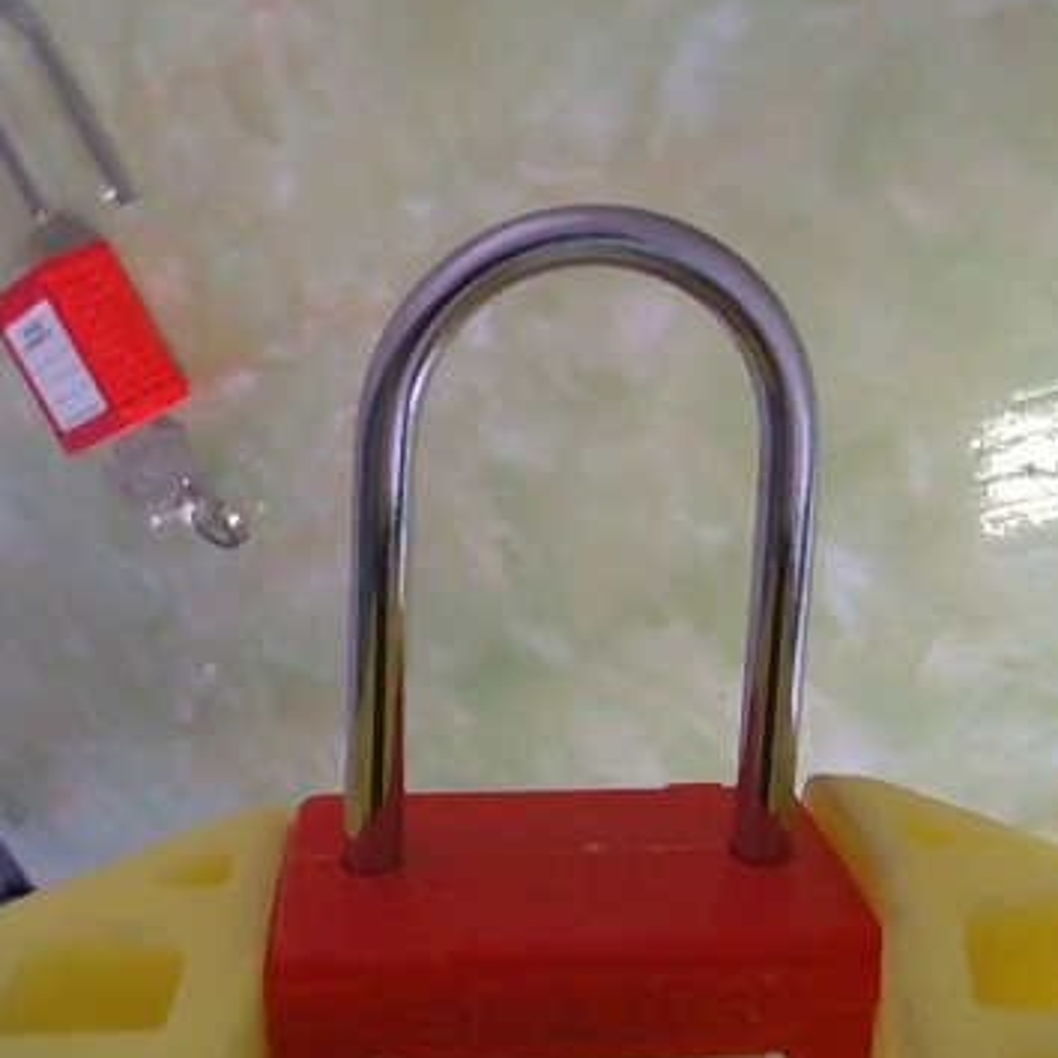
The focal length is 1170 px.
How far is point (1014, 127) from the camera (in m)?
0.157
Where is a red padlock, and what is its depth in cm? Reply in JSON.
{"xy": [608, 951], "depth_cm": 6.9}
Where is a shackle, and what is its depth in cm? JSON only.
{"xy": [629, 237], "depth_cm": 7.3}
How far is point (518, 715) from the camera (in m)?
0.282
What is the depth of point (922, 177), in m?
0.167
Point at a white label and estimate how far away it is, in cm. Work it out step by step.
Pixel: (37, 339)
Opposite edges: (24, 313), (85, 423)
Span in the image = sqrt((85 - 24)^2 + (423 - 313)^2) = 126 px
Real span: about 3.1 cm
Depth = focal length * real span / span in the image = 1170 * 3.1 / 126 = 28.8 cm
